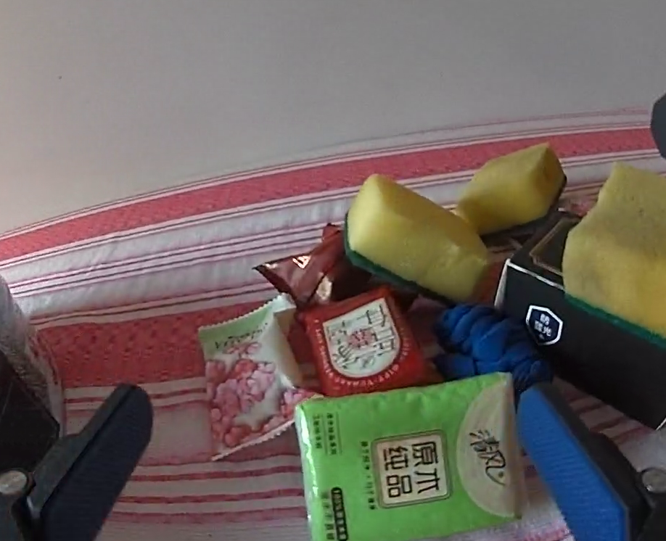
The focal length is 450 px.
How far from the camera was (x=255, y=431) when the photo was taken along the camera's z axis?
0.14 metres

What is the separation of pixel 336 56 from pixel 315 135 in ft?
0.25

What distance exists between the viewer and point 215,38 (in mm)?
326

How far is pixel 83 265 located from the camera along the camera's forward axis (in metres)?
0.27

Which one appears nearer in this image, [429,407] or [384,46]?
[429,407]

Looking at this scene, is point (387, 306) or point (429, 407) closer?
point (429, 407)

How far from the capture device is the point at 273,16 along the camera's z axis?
322 mm

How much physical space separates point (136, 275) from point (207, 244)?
47 mm

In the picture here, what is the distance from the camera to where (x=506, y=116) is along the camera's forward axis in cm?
40.8

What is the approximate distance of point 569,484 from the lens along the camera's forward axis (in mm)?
79

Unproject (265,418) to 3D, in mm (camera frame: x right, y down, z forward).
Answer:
(-22, 49, 143)

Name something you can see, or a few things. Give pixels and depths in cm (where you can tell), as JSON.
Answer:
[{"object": "green tissue pack", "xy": [412, 468]}, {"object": "brown wrapper", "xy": [307, 273], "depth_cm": 18.5}, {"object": "pink snack packet", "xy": [241, 389], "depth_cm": 15.3}, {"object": "blue rope knot", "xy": [492, 352]}, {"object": "red sachet", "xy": [365, 345], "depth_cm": 14.2}]

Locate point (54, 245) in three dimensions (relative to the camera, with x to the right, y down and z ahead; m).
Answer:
(-0.224, -0.019, 0.308)

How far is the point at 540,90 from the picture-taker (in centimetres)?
39.3

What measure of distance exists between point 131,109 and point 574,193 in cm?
37.5

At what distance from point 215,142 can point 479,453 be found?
0.36 metres

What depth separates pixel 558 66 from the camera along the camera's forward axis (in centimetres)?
37.7

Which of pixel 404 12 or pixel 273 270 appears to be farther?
pixel 404 12
